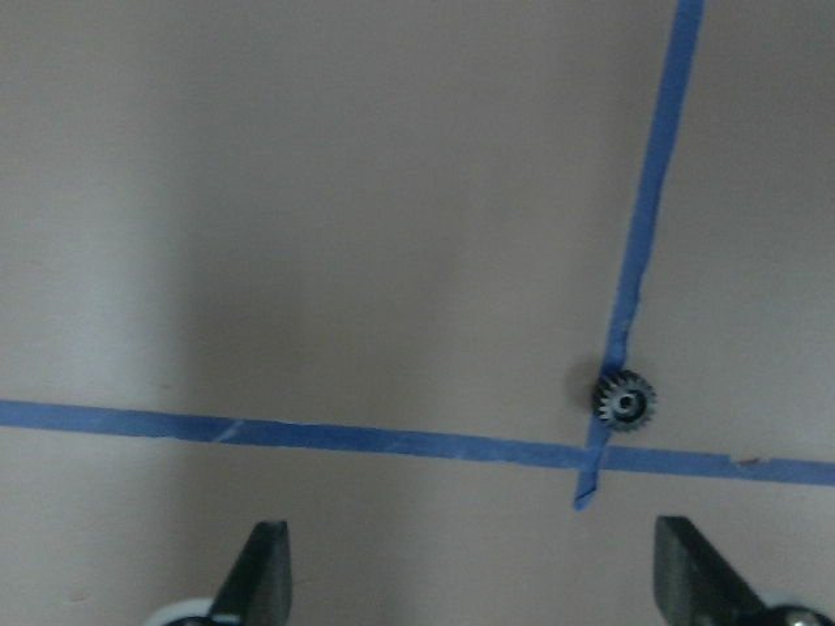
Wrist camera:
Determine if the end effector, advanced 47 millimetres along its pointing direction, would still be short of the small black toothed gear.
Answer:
Yes
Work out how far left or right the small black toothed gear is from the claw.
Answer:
63 millimetres to the right
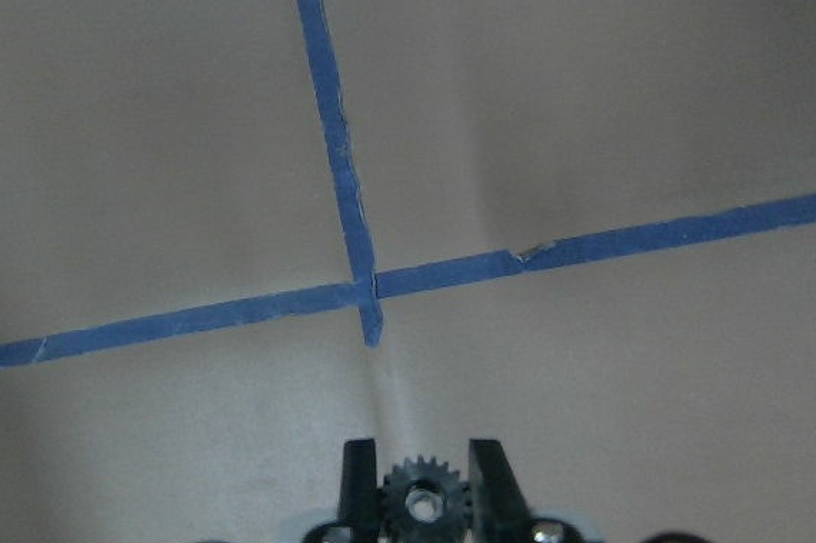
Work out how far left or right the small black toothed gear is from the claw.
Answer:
1 millimetre to the left
